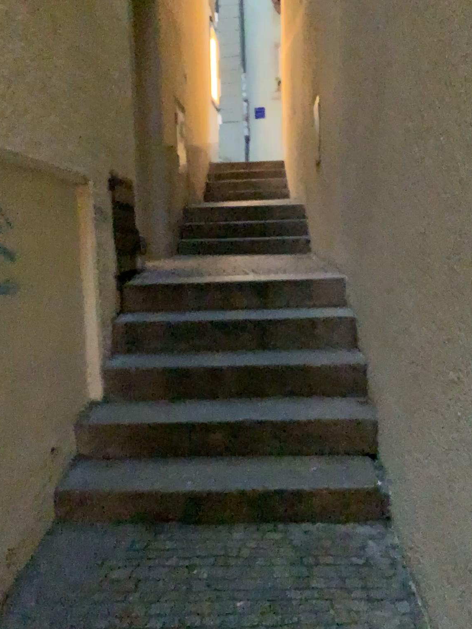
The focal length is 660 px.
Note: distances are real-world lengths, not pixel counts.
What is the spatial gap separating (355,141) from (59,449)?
1.95 meters

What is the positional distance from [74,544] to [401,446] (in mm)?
1254

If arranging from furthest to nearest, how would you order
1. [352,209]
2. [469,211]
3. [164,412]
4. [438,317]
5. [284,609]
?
1. [352,209]
2. [164,412]
3. [284,609]
4. [438,317]
5. [469,211]

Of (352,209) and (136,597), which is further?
(352,209)

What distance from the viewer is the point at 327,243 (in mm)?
4807

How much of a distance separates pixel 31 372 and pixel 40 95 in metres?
1.08

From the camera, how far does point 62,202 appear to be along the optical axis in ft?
9.92

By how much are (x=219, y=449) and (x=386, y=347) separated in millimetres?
914

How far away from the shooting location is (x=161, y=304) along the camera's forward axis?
381 centimetres

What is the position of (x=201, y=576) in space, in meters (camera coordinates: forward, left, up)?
(2.25, 0.12, -0.88)

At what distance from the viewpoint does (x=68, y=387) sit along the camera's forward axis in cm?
312

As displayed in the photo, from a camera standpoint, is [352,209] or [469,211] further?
[352,209]

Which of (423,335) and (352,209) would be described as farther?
(352,209)

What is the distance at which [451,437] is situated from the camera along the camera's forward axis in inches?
64.8

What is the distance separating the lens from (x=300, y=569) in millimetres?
2259

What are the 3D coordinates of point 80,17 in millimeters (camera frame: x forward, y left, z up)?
(3218, 766, 1465)

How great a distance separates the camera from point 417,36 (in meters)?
1.88

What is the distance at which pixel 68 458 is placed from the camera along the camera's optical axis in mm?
2957

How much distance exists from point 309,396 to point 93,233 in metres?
1.44

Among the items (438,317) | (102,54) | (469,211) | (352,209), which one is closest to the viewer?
(469,211)

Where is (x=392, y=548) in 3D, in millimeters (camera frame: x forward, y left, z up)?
(2342, -552, -824)

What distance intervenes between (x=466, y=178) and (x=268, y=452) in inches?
67.6

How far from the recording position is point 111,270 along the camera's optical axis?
3.86 meters
